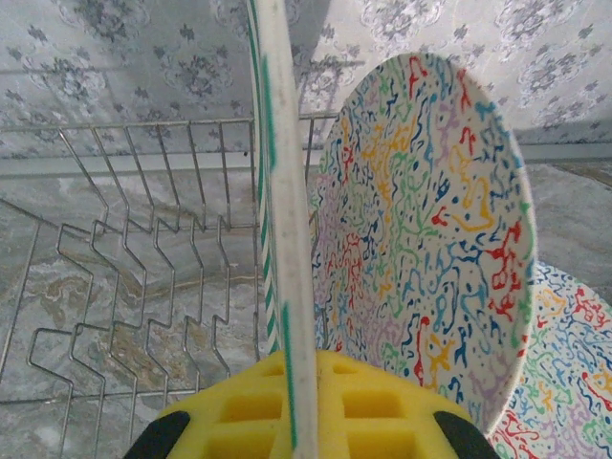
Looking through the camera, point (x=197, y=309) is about 35.6cm away.
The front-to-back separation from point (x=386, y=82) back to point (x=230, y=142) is 18.2cm.
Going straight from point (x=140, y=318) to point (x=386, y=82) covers 29.4cm.
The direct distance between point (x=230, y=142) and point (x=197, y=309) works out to 19.0cm.
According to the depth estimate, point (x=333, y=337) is 32.4cm from the camera.
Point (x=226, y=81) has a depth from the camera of 35.1cm.
